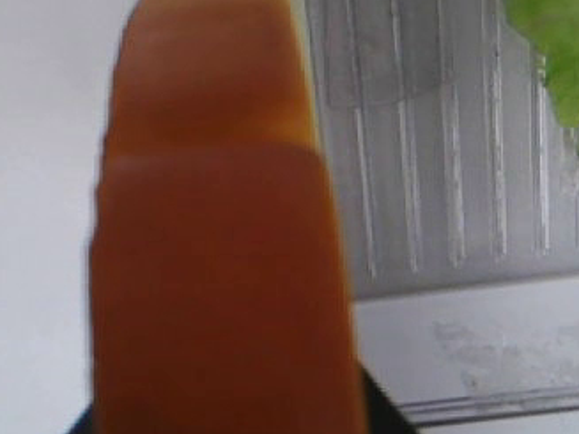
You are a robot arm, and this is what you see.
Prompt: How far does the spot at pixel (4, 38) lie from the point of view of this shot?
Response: 20.6 centimetres

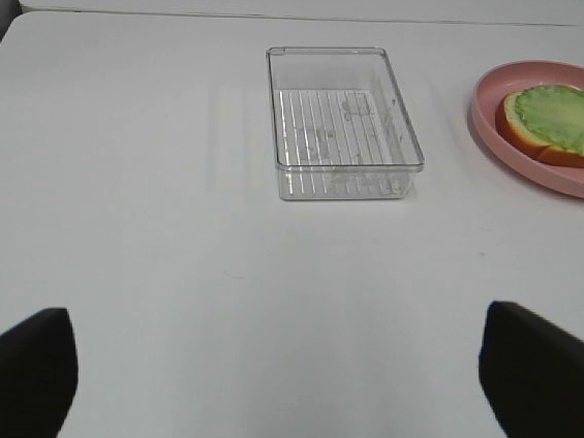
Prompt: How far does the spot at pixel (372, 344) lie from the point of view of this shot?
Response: 38.5 centimetres

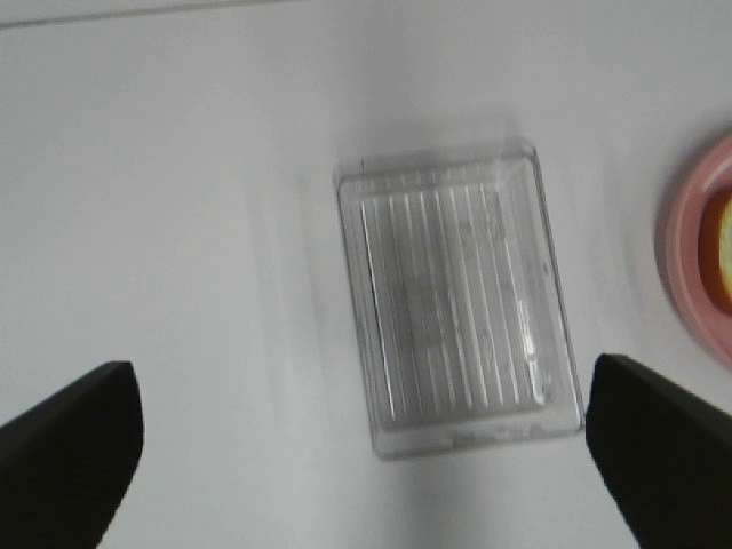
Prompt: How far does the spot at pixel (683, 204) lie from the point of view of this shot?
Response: 38.8 centimetres

